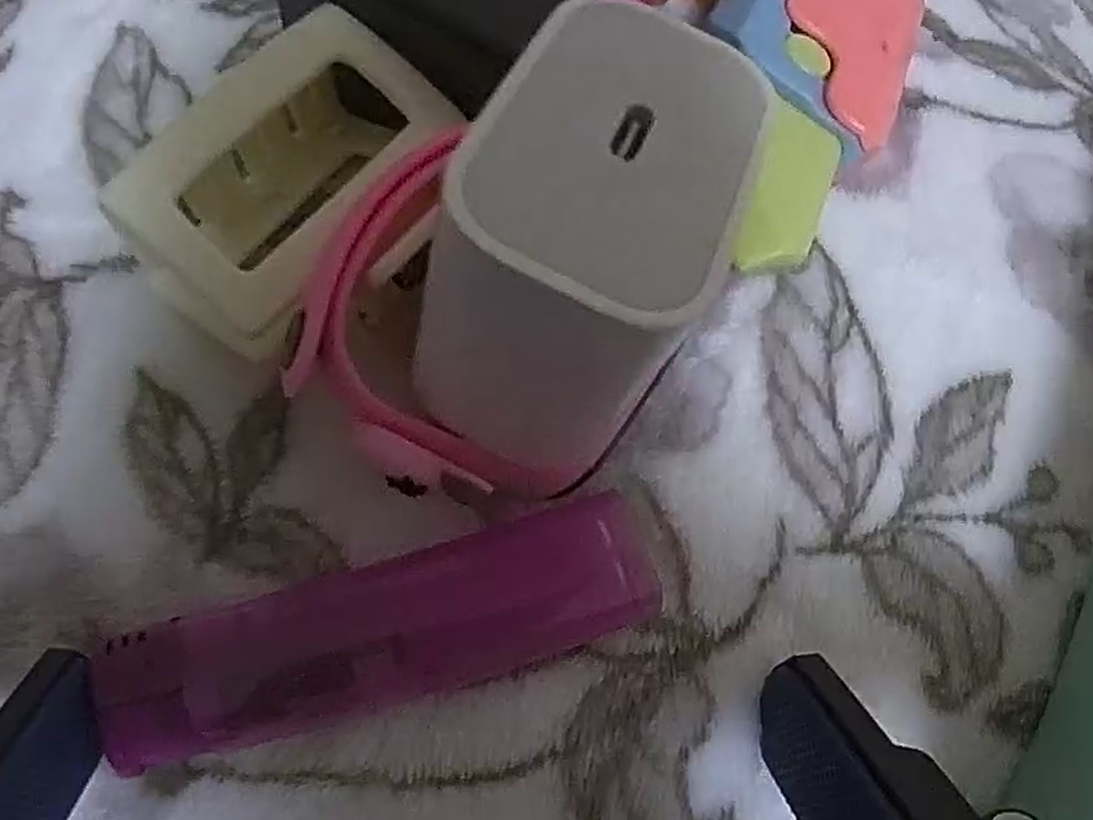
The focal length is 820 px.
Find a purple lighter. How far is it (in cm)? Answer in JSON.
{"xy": [378, 627], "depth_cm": 10.5}
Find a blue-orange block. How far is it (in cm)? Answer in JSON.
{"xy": [837, 19], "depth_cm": 13.6}
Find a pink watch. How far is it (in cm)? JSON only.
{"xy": [397, 414], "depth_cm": 10.4}
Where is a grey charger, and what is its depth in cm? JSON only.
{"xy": [577, 226], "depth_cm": 7.1}
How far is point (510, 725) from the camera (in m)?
0.109
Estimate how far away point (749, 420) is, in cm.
12.6
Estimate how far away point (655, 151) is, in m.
0.075
